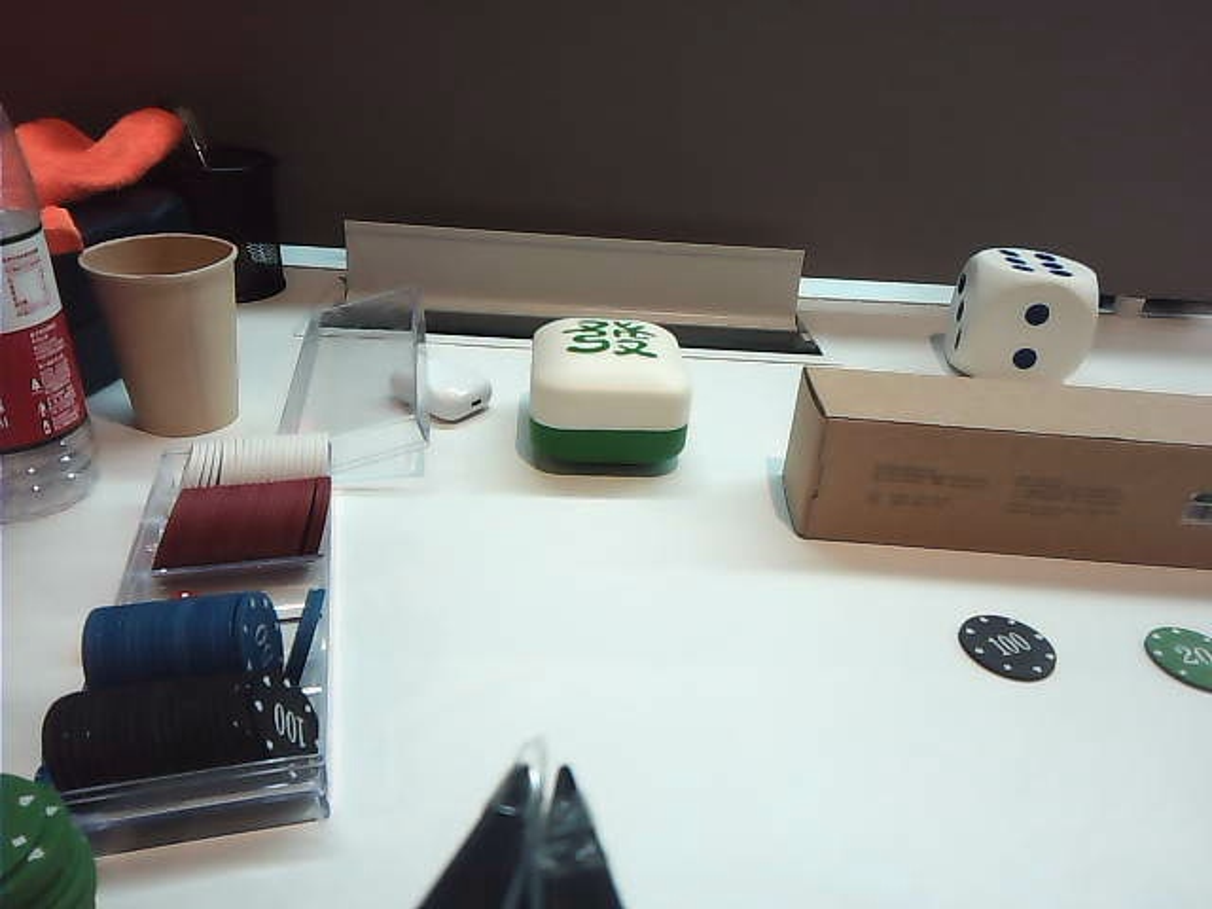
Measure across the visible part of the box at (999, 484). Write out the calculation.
True size ≈ 8.9 cm
Endpoints: (994, 552), (1008, 380)
Size in the image = √((1008 − 994)² + (552 − 380)²) = 173 px
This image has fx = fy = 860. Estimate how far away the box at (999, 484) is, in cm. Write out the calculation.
Distance from the camera = focal length × true size / size in the image = 860 × 8.9 / 173 = 44.2 cm
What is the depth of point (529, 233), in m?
0.686
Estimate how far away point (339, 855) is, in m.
0.258
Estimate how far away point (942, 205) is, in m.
0.718
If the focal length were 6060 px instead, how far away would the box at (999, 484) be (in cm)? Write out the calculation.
Distance from the camera = focal length × true size / size in the image = 6060 × 8.9 / 173 = 311.8 cm
